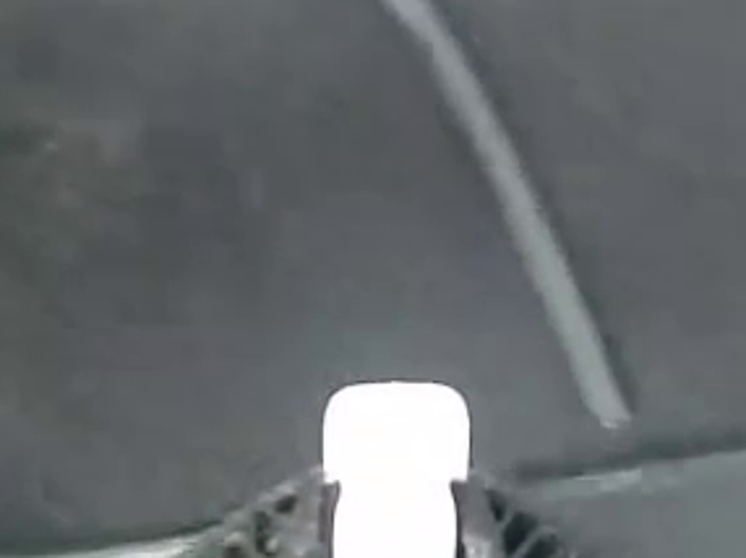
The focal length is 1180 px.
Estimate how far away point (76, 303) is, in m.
0.178
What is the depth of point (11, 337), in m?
0.179
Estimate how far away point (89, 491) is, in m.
0.185
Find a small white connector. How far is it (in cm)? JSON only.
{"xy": [400, 470], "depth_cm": 12.4}
